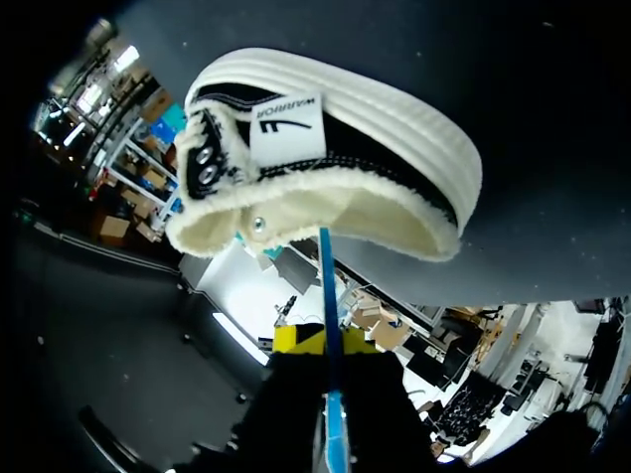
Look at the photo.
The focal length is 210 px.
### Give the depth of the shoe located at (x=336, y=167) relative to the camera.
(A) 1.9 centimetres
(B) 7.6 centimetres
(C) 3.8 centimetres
(B)

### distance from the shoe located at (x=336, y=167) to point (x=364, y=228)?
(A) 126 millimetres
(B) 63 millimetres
(B)

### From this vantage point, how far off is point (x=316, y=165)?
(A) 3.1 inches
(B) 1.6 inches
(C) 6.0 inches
(A)

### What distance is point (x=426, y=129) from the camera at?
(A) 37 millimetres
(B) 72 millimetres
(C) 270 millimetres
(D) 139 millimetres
(B)

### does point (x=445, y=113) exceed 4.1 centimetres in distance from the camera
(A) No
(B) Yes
(B)

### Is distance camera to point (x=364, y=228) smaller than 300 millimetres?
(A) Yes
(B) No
(A)

